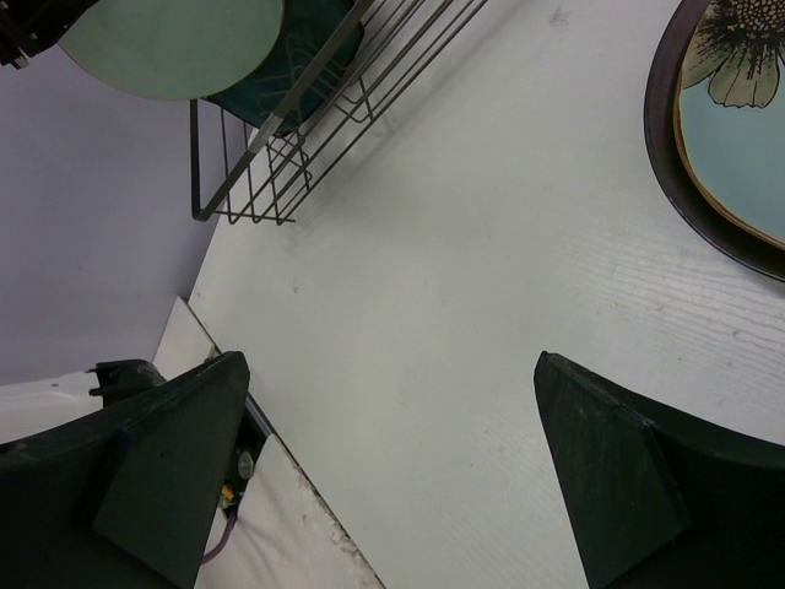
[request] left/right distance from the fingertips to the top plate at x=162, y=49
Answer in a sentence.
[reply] The left/right displacement of the top plate at x=162, y=49 relative to the tool tip is 20.8 cm left.
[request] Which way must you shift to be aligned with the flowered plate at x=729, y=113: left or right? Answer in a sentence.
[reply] With respect to the fingers, the flowered plate at x=729, y=113 is located on the right.
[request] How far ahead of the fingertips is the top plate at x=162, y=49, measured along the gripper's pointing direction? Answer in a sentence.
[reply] Ignoring sideways offset, the top plate at x=162, y=49 is ahead of the fingertips along the gripper's axis by 36.9 cm.
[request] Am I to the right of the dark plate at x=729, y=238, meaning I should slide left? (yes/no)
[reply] No.
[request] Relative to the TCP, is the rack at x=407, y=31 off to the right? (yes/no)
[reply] Yes.
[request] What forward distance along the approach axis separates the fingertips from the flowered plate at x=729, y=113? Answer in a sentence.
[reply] The forward distance from the fingertips along the gripper's pointing direction to the flowered plate at x=729, y=113 is 14.1 cm.
